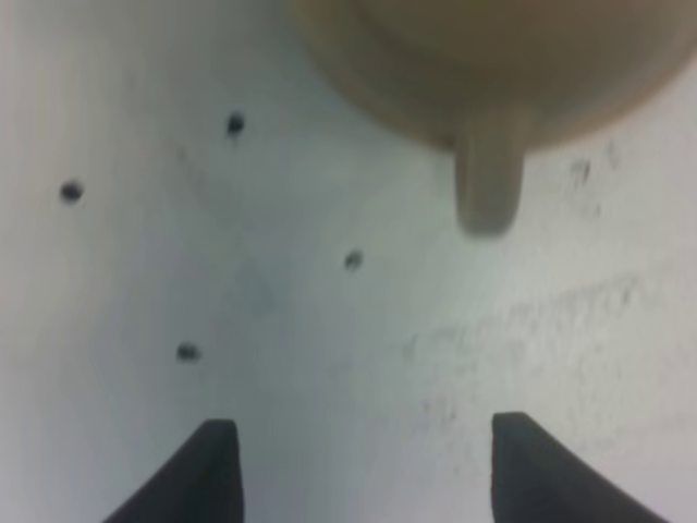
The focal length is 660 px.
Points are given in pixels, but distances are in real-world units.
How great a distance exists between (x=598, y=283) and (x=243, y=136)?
0.372 ft

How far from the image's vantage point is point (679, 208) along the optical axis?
7.38 inches

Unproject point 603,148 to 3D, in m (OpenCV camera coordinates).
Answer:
(0.071, -0.030, 0.184)

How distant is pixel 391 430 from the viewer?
218 mm

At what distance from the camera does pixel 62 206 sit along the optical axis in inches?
8.26

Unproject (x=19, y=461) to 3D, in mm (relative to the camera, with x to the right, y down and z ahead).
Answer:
(-115, 71, 235)

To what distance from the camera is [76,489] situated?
23.8cm

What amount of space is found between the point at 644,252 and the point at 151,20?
0.155 m

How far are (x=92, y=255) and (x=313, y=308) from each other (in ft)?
0.240

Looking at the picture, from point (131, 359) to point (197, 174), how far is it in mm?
69

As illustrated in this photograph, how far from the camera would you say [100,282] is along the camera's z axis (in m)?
0.217

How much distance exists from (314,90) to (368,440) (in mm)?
114

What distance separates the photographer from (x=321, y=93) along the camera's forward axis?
0.188 meters

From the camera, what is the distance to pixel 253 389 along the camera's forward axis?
0.220 meters

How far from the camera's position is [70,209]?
0.689 ft

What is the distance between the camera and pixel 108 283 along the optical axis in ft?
0.712

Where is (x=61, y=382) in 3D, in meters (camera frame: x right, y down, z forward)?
(-0.097, 0.043, 0.228)

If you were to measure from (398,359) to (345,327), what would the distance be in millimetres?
20
